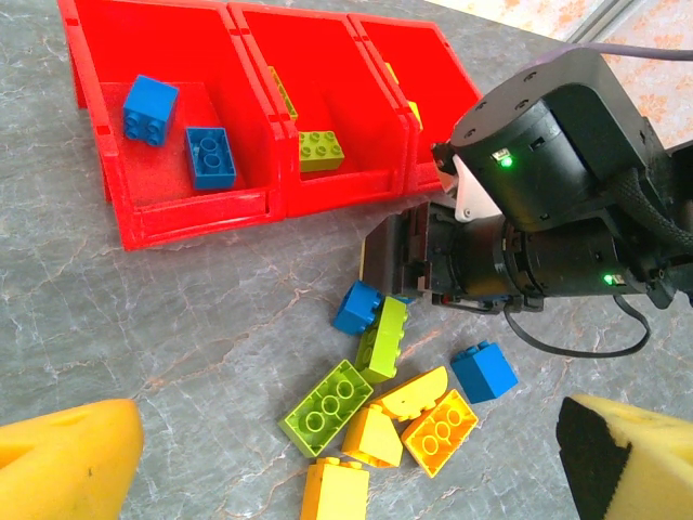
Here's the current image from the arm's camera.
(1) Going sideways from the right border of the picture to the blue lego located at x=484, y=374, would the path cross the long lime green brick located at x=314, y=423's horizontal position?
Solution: No.
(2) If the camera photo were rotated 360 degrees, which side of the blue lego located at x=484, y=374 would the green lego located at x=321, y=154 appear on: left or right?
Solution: Left.
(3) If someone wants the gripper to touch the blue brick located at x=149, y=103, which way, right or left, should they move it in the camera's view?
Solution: Left.
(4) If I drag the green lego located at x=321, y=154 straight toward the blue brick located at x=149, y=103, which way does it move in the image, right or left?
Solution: Left.
